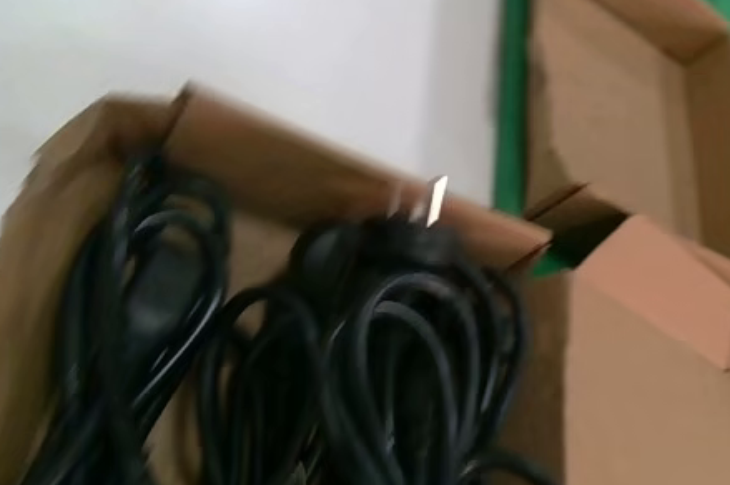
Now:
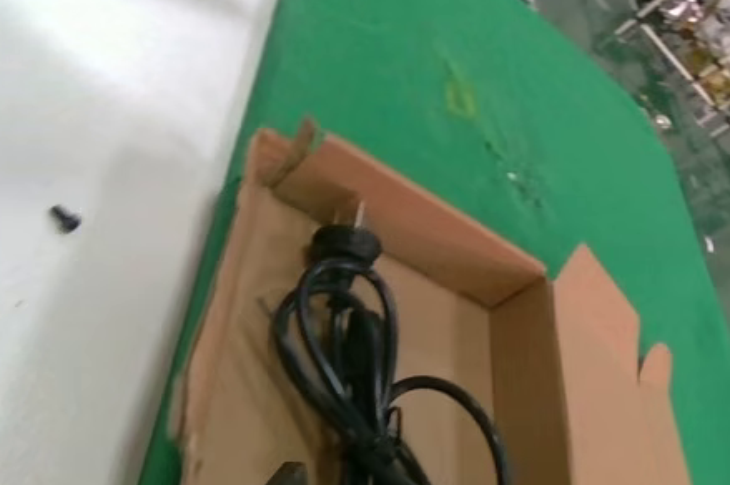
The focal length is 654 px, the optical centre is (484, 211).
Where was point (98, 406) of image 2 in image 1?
[470, 69]
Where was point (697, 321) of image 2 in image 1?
out of view
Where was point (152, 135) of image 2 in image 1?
out of view
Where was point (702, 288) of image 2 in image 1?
out of view
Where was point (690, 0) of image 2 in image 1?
out of view
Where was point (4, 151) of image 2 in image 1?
out of view
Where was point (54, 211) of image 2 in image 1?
out of view
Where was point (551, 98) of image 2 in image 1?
out of view
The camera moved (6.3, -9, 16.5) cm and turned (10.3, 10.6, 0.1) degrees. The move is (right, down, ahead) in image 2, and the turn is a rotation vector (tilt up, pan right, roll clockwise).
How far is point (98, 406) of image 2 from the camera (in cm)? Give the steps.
In image 1: (470, 69)
Lens distortion: small
Corrected for the turn = (470, 69) rotated by (-10.3, -10.6, -0.1) degrees = (348, 187)
Disparity in x = 348 − 98 = 250 px
Pixels from centre = 348 − 484 = -136 px
Depth = (focal length × move right − pixels from centre × move ahead) / disparity = (654 × 6.3 − (-136) × 16.5) / 250 = (4120.2 − (-2244)) / 250 = 6364.2 / 250 = 25.5 cm
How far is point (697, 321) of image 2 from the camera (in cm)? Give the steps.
In image 1: out of view, so can't triangulate
Depth by eye ≈ 70.6 cm
